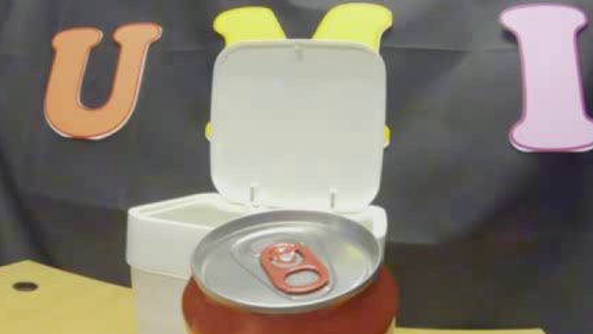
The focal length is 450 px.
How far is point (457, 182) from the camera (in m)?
0.704
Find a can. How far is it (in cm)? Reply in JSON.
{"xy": [291, 300], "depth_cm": 10.2}
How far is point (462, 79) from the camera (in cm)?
71.5
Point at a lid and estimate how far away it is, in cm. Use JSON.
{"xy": [298, 96], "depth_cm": 47.1}
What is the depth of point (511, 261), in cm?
68.7
